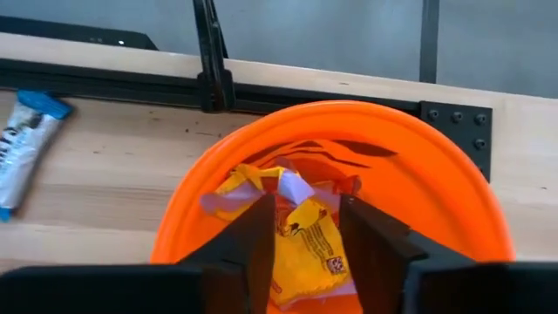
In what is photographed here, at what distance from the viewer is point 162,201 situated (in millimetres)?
219

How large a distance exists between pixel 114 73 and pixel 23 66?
0.061 m

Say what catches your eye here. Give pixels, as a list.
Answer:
- yellow candy [301,235]

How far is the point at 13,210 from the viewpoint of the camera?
8.05 inches

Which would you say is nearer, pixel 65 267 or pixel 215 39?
pixel 65 267

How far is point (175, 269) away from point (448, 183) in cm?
13.5

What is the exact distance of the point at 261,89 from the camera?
211 mm

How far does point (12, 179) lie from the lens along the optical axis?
0.196 m

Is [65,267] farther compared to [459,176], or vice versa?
[459,176]

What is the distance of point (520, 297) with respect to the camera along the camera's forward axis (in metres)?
0.035

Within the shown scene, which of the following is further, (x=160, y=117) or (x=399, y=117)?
(x=160, y=117)

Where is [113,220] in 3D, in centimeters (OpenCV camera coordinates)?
(-13.0, 4.8, 21.4)

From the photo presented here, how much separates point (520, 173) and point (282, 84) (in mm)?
223

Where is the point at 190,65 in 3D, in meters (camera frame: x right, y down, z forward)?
(-0.072, -0.070, 0.215)

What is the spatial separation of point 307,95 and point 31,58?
0.667 feet

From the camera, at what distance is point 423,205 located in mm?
155

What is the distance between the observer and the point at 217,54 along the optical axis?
0.639 ft

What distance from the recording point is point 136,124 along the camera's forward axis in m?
0.219
